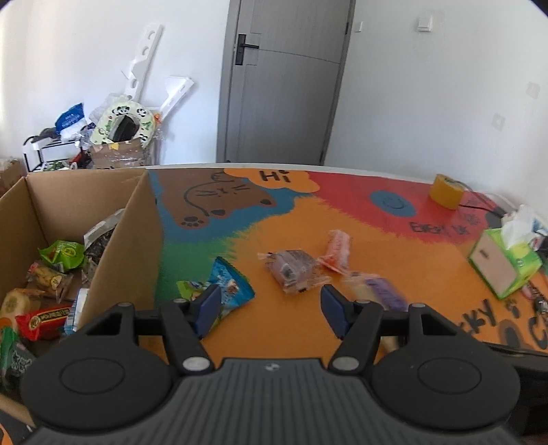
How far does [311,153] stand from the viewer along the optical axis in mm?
1993

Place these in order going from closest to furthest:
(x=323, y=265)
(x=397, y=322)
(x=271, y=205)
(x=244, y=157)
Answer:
(x=397, y=322) → (x=323, y=265) → (x=271, y=205) → (x=244, y=157)

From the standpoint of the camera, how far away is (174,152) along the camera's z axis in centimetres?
175.2

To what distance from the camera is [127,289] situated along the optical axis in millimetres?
134

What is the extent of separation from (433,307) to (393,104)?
4.098ft

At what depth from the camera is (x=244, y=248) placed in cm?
28.4

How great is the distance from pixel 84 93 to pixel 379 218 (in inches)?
79.31

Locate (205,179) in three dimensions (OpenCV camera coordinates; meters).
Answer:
(-0.108, -0.080, 0.403)

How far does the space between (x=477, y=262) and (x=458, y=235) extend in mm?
91

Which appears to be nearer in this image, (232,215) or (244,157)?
(232,215)

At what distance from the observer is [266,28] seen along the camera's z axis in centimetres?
132.5

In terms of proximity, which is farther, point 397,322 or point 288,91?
point 288,91

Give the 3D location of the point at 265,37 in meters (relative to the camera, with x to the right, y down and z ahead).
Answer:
(-0.037, -1.291, 1.364)

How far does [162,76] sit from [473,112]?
1762 mm

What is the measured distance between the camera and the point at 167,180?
0.392 m

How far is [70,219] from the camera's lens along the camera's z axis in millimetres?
201

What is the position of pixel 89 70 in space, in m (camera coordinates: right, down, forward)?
(-1.280, -1.116, 1.184)

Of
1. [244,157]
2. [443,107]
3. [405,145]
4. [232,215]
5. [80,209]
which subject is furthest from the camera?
[244,157]

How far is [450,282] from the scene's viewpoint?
272 millimetres

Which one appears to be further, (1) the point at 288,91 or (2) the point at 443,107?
(1) the point at 288,91

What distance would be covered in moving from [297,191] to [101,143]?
4.833 feet

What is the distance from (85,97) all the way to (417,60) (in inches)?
82.79

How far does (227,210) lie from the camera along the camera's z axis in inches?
13.36
